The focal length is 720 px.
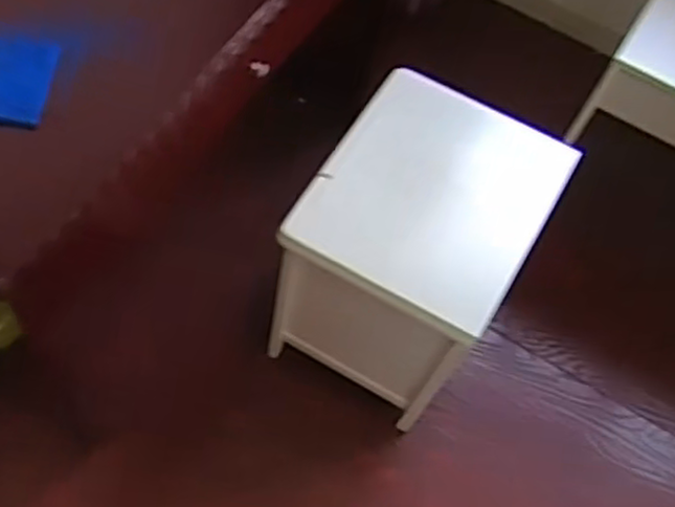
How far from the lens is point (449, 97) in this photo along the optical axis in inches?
58.15

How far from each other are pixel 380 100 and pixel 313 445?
2.392 ft

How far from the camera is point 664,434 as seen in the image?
1.703m

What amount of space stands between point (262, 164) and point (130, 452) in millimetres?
689

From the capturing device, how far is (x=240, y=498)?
1.519 metres

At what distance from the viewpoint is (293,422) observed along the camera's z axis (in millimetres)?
1591

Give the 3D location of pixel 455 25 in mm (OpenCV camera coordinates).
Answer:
(362, -707, 2579)

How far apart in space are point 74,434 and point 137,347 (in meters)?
0.232

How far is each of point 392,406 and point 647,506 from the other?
0.655 meters

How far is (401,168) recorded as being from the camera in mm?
1400

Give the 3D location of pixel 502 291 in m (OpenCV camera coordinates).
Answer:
(0.272, 0.073, 1.268)

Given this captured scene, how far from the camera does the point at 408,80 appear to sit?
148.3 cm

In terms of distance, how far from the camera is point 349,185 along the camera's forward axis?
135.2cm

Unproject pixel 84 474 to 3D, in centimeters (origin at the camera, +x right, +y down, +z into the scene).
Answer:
(-54.0, 46.7, 143.6)

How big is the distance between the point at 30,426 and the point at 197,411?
14.18 inches

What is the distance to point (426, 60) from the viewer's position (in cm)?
267.2

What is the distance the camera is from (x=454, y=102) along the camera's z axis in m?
1.472

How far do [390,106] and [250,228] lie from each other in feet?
1.324
